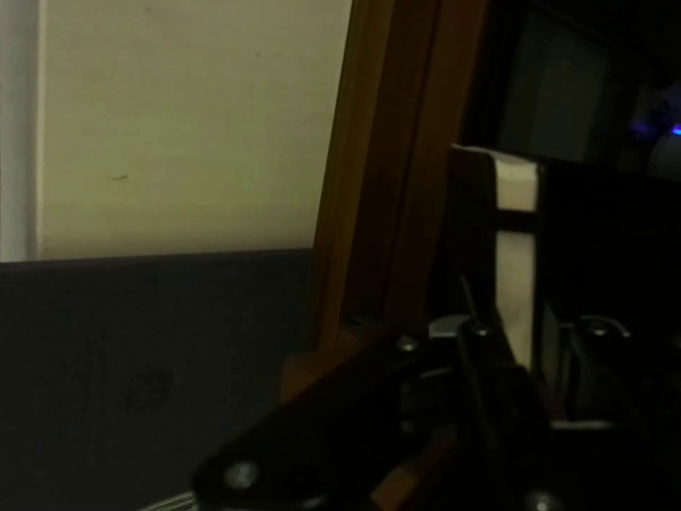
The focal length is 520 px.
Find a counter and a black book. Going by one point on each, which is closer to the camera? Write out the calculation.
Counter: pixel (193, 127), depth ~ 25.4 cm
Black book: pixel (515, 284), depth ~ 14.8 cm
Comparison: 14.8 < 25.4
Closer to the camera: black book
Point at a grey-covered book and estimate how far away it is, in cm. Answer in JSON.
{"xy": [143, 332], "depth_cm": 25.9}
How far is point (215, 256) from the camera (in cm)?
27.8
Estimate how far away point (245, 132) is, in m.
0.27
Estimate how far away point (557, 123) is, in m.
0.43
